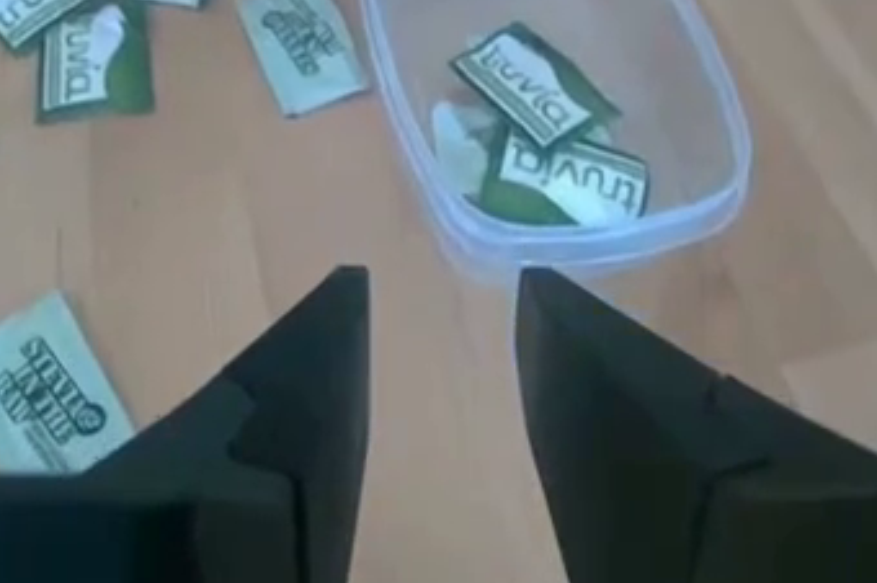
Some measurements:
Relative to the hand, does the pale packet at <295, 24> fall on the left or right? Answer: Left!
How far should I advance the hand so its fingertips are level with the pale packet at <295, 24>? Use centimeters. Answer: Estimated 21.2 cm.
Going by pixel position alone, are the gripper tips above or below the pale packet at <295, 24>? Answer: In the image, the gripper tips are below the pale packet at <295, 24>.
